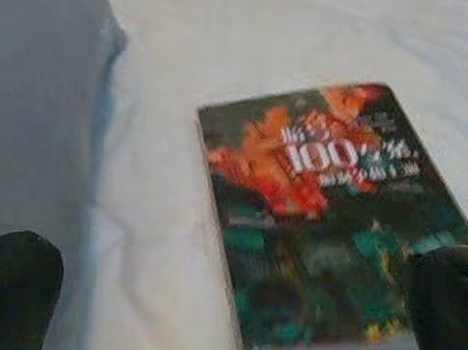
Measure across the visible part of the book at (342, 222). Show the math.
True size ≈ 14.1 cm
Edge pixels: (222, 242), (457, 204)
Size in the image = √((457 − 222)² + (242 − 204)²) = 238 px
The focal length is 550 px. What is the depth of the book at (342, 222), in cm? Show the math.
Distance from the camera = focal length × true size / size in the image = 550 × 14.1 / 238 = 32.6 cm
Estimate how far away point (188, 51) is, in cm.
47.7
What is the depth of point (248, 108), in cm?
39.5
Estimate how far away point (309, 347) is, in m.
0.273
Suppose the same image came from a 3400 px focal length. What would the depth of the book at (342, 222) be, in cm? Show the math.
Distance from the camera = focal length × true size / size in the image = 3400 × 14.1 / 238 = 201.4 cm
